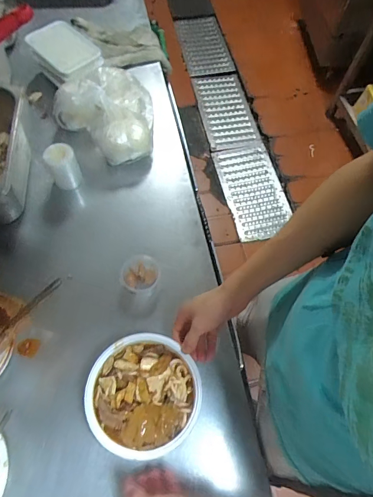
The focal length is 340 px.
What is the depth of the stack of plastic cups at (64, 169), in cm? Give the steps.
Endpoints: (53, 143), (72, 190)
Actual size ≈ 10.3 cm
Size in pixels = sqrt((72 - 53)^2 + (190 - 143)^2) = 51 px
Depth = focal length * actual size / size in pixels = 340 * 10.3 / 51 = 68.7 cm
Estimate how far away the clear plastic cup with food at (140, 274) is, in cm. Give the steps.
Endpoints: (121, 274), (159, 274)
Actual size ≈ 7.2 cm
Size in pixels = 159 - 121 = 38 px
Depth = focal length * actual size / size in pixels = 340 * 7.2 / 38 = 64.4 cm
